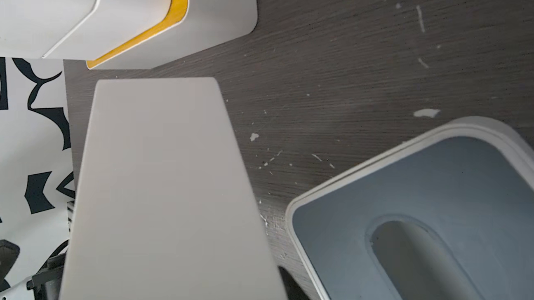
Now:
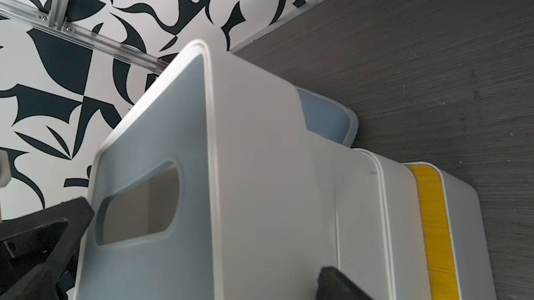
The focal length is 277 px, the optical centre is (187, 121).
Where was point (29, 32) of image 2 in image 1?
out of view
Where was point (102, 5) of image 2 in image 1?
out of view
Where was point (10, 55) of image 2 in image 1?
out of view
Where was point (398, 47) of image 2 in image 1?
out of view
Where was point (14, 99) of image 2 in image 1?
out of view
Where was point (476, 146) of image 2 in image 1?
out of view
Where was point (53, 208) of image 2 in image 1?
moved
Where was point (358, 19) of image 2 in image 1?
out of view
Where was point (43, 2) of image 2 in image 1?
out of view
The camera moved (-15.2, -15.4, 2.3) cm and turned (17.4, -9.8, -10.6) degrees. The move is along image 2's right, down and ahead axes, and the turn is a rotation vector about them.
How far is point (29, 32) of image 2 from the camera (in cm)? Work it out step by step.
Same point in image 1: out of view, so can't triangulate
Depth by eye ≈ 68.2 cm
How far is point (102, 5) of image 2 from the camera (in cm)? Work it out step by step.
Same point in image 1: out of view, so can't triangulate
Depth by eye ≈ 63.2 cm
